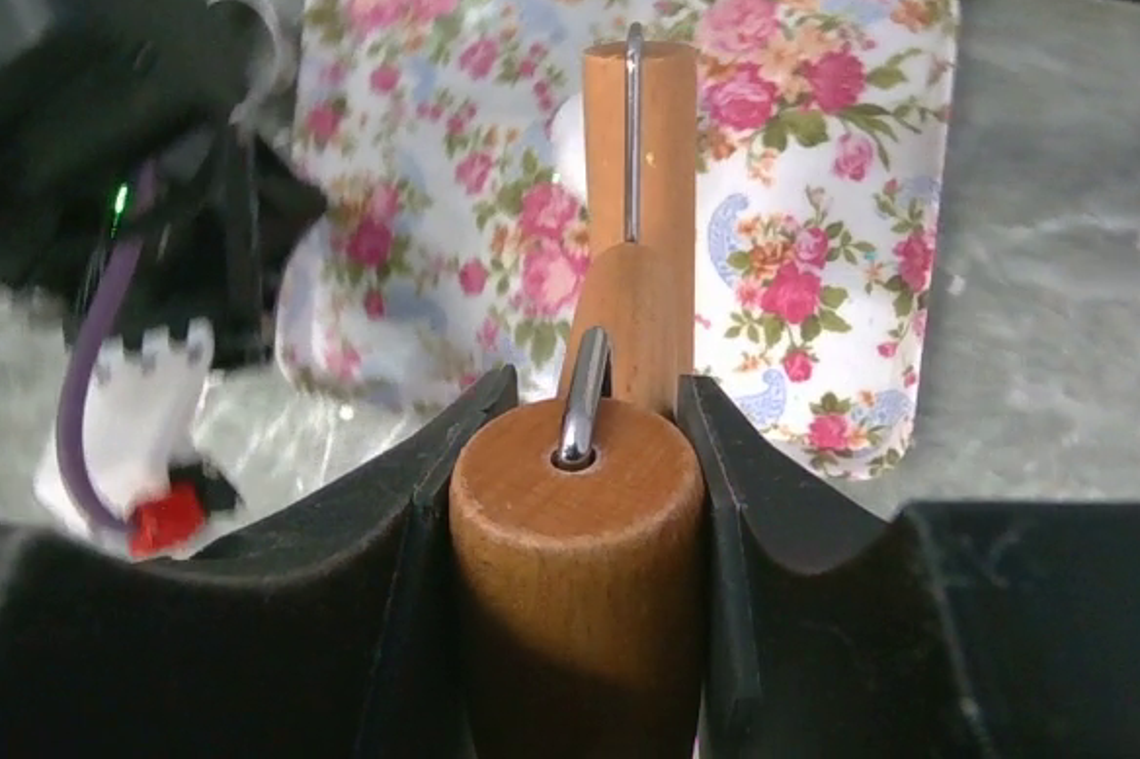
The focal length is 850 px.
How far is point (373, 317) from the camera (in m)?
0.416
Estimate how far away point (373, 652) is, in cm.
7.3
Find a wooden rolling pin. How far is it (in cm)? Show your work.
Position in the image: (572, 480)
Edges: (455, 465), (695, 460)
Size in pixels = sqrt((695 - 455)**2 + (465 - 460)**2) = 240 px
Actual size ~ 2.9 cm
Depth = focal length * actual size / size in pixels = 850 * 2.9 / 240 = 10.3 cm
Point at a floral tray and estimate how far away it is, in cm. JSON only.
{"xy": [442, 260], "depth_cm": 40.6}
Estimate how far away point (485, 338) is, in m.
0.402
